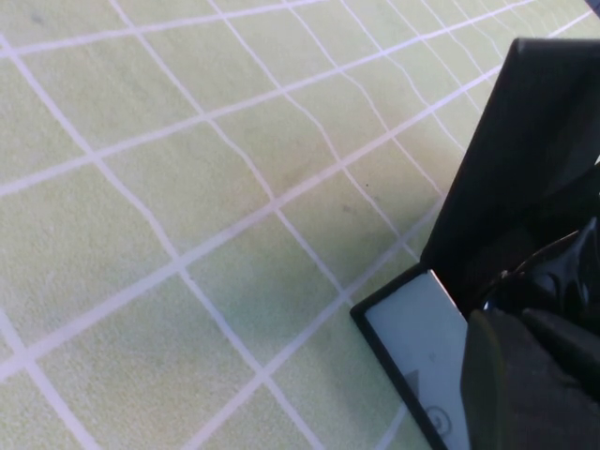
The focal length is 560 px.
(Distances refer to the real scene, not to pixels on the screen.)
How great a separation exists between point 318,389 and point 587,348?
0.293ft

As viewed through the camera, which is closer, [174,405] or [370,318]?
[174,405]

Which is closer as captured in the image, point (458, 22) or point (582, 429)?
point (582, 429)

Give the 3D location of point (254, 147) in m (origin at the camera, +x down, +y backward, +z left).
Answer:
(-0.031, -0.206, 0.015)

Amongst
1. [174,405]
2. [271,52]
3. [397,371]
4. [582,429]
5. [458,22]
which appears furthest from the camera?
[458,22]

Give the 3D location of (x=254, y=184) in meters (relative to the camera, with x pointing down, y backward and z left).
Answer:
(-0.017, -0.196, 0.014)

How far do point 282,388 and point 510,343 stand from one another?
81 mm

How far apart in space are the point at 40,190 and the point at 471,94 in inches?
10.55

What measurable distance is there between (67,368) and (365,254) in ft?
0.378

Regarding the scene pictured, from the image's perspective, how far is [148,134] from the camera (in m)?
0.180

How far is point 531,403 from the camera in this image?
78 millimetres

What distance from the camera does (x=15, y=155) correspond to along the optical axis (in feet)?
0.493

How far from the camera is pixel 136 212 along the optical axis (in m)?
0.162

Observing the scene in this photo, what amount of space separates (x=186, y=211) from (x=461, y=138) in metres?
0.187

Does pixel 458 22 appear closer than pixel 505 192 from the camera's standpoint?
No

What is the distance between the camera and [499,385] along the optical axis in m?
0.084

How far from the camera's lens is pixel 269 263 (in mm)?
182

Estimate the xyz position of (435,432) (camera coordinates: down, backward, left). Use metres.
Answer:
(0.062, -0.178, -0.044)

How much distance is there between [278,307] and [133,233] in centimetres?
4.9

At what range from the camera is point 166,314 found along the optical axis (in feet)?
0.497

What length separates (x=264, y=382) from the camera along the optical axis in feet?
0.521

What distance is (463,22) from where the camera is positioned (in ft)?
1.295

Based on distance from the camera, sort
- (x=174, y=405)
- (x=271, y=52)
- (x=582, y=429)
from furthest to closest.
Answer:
(x=271, y=52), (x=174, y=405), (x=582, y=429)
